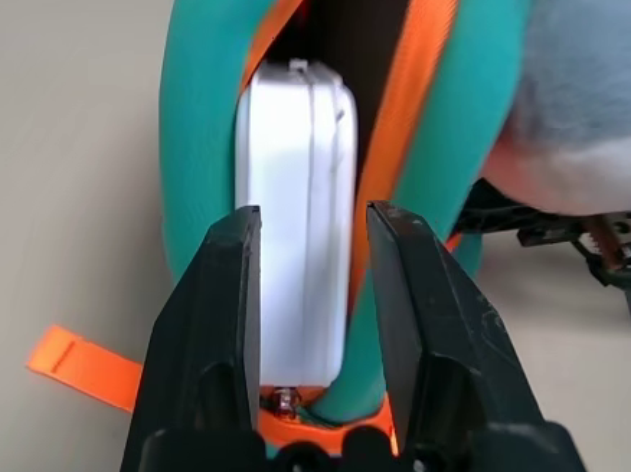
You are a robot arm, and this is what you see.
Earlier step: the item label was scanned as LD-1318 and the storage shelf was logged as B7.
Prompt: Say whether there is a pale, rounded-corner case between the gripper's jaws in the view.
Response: Yes, a pale case with rounded corners can be seen between the jaws.

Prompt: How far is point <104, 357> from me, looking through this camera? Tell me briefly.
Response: Point <104, 357> sits about 11 inches away.

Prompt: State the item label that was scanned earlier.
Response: The item label scanned earlier was LD-1318.

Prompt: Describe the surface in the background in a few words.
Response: A plain, light greyish-beige surface.

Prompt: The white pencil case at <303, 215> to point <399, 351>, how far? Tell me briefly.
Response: Best guess: 3 inches.

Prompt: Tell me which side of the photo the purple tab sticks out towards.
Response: The tab sticking out is orange, not purple, and it points to the left.

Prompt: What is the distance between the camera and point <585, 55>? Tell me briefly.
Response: Point <585, 55> sits about 6 inches away.

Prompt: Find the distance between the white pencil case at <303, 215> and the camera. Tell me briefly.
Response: The camera is 6 inches from the white pencil case at <303, 215>.

